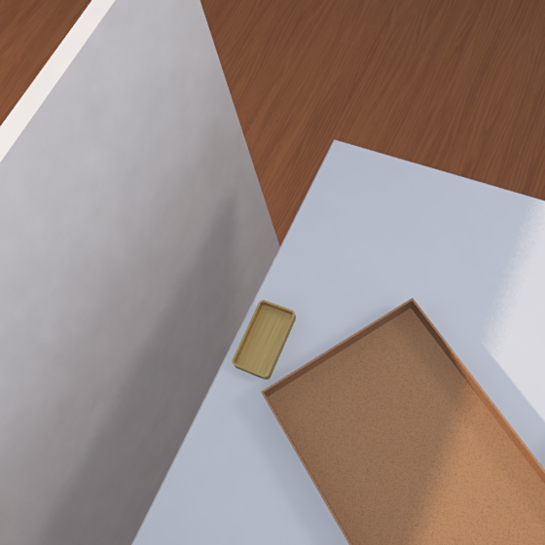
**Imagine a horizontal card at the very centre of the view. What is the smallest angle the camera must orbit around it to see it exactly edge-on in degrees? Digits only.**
65

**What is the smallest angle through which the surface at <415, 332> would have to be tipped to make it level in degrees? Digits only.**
0

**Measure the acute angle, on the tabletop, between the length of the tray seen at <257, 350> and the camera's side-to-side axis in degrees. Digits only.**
66

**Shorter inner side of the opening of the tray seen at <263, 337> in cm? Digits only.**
4

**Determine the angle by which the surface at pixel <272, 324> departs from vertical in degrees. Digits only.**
90

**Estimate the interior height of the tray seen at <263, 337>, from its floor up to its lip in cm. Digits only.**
1

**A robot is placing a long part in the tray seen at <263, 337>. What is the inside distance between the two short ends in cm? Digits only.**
7

